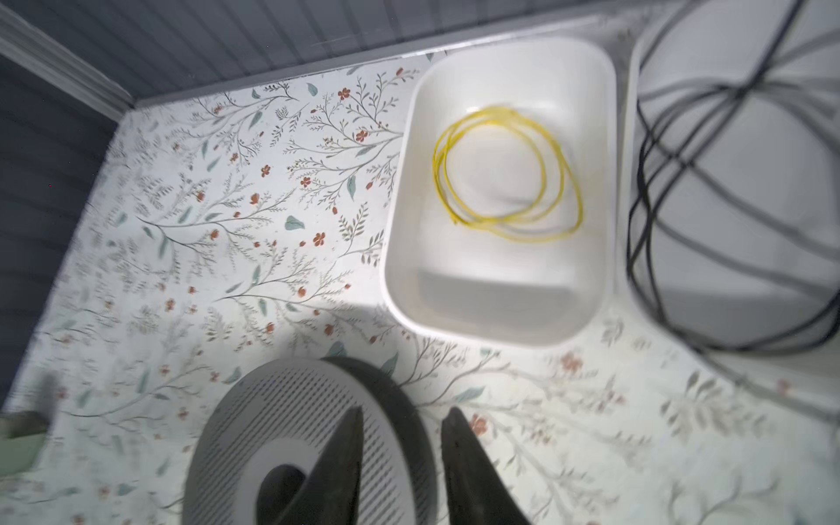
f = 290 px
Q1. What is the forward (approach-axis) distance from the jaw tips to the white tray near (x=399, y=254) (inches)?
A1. 6.7in

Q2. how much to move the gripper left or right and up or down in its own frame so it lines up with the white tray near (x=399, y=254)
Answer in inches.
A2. 0.1in to the left / 1.1in down

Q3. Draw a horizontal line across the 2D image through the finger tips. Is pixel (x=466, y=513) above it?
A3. no

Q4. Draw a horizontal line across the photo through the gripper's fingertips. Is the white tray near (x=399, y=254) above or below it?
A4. above

